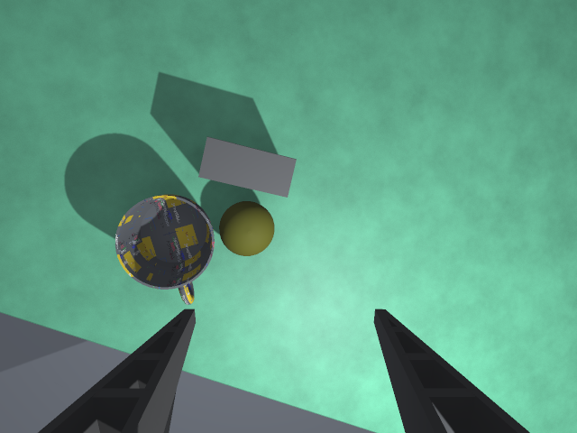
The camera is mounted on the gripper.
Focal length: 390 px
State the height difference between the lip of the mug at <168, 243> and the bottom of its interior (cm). 8.6
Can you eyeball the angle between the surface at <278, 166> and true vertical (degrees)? 90
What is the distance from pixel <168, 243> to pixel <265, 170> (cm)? 16.8
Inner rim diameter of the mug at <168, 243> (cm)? 9.3
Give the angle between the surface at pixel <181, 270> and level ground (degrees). 84
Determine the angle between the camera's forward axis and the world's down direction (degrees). 12
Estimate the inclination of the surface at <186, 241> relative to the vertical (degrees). 90
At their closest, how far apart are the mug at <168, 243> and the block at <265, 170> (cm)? 2.7
